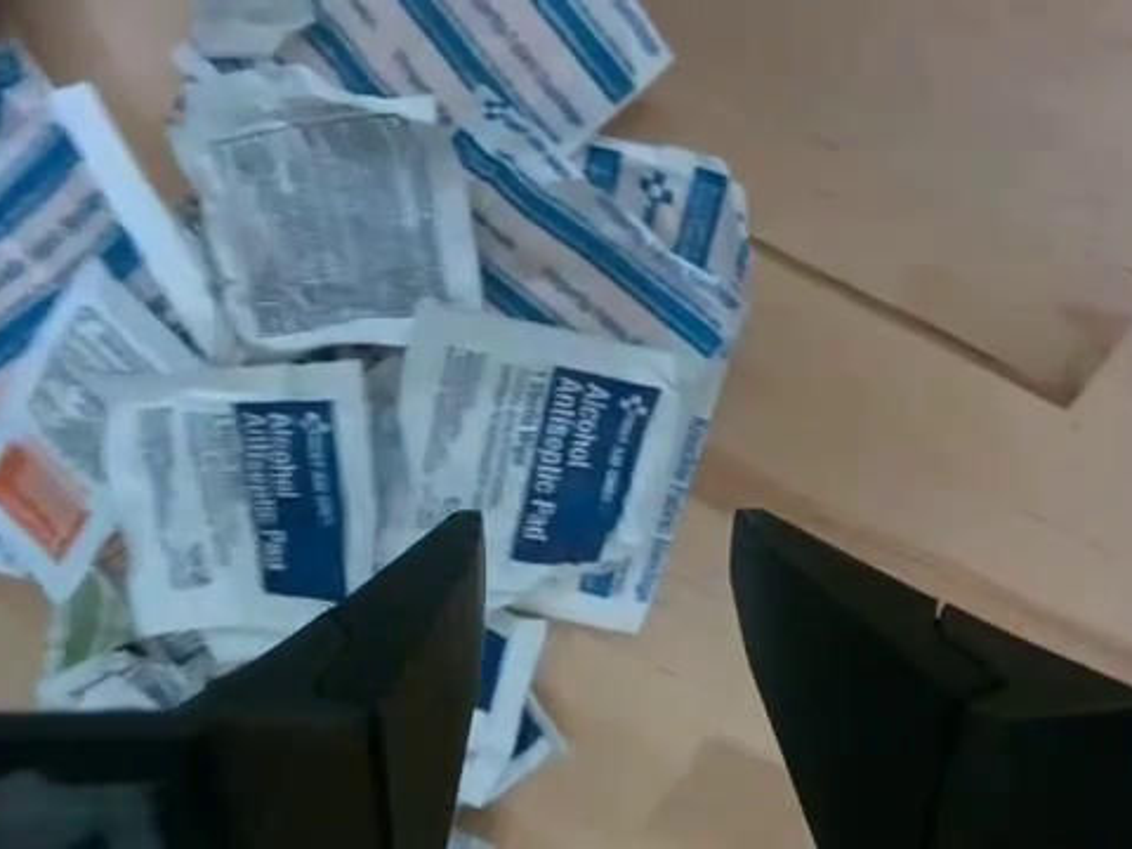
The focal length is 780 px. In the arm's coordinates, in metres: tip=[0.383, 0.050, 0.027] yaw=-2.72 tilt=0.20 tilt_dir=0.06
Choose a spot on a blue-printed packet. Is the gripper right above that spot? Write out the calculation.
Blue-printed packet: pixel (555, 472)
Spot straight below the gripper: (649, 481)
Error right in the picture ≈ -0.017 m
Error up in the picture ≈ 0.001 m
Picture right, in the arm's axes = (cos(yaw), sin(yaw)) = (cos(-2.72), sin(-2.72)) = (-0.912, -0.409)
Picture up, in the arm's axes = (-sin(yaw), cos(yaw)) = (0.409, -0.912)
Move = error right · picture right + error up · picture up = -0.017 · (-0.912, -0.409) + 0.001 · (0.409, -0.912) = (0.016, 0.006) m
Goal = tip + move = (0.383, 0.050) + (0.016, 0.006) = (0.399, 0.056) m
Distance to move = √(0.016² + 0.006²) = 0.017 m
Lined up (within 0.02 m)? 0.017 < 0.02, so yes
